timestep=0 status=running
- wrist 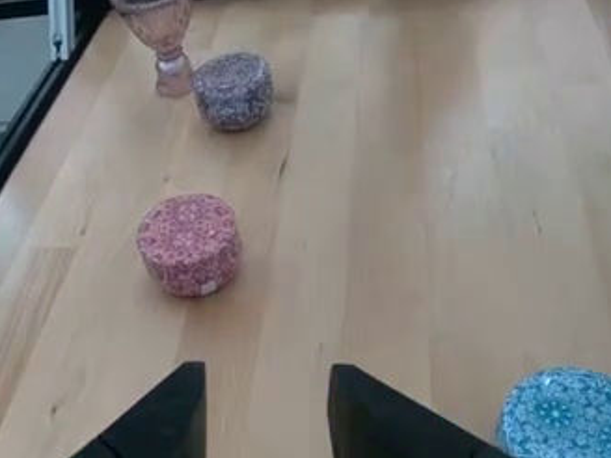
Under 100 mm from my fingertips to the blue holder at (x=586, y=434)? Nope.
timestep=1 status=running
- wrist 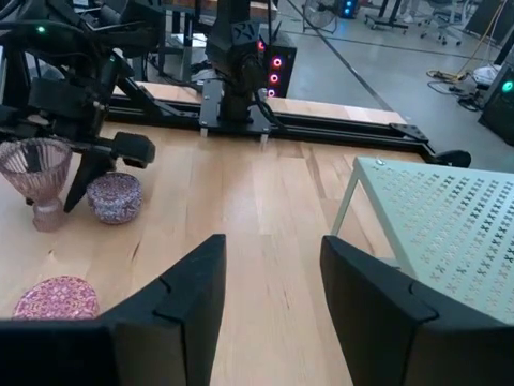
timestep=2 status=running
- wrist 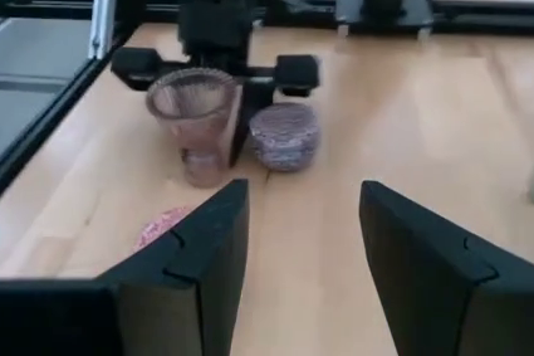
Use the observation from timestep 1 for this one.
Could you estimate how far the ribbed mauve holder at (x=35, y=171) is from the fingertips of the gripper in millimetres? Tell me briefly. Approximately 360 mm.
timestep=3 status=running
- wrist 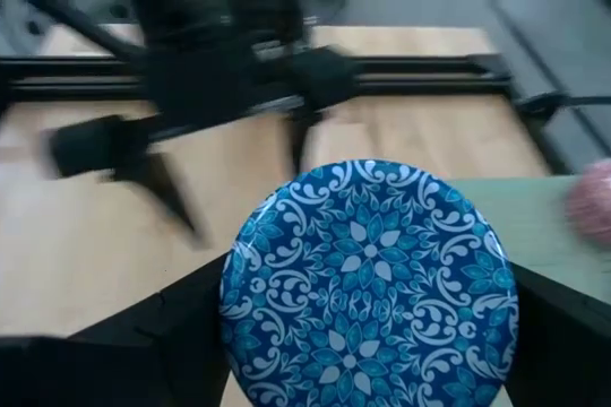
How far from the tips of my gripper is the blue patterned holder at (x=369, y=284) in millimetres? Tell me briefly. Approximately 32 mm.
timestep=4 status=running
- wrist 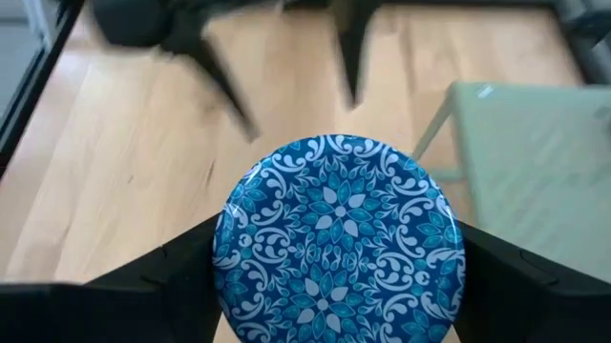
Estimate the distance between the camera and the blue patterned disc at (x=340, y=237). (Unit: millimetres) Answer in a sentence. The depth is 77 mm.
